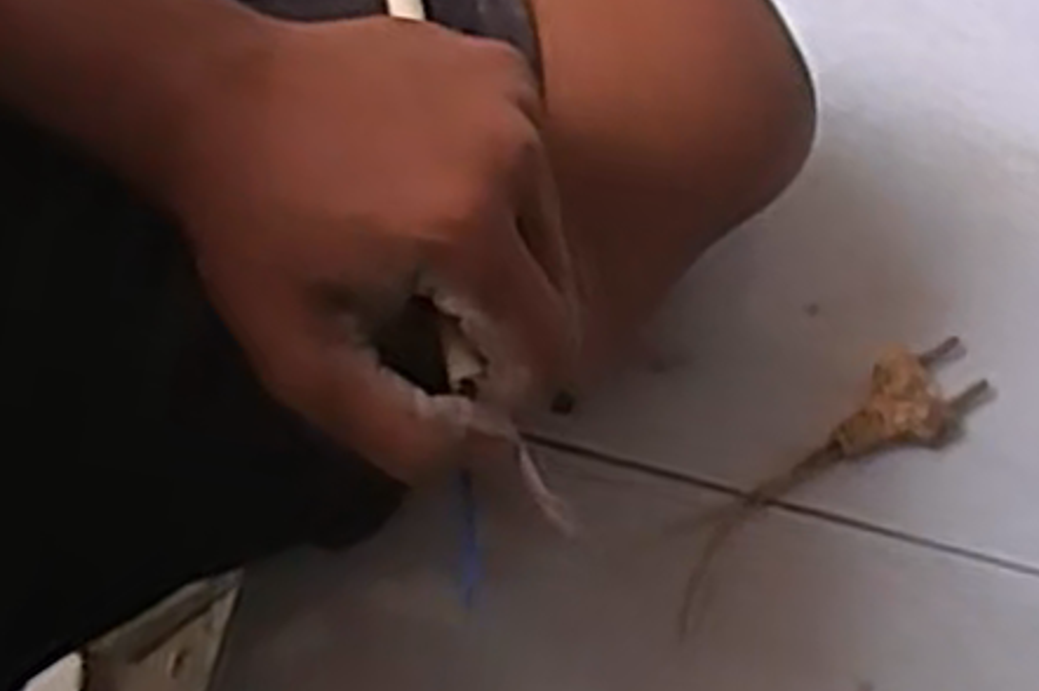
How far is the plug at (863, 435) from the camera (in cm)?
59.5
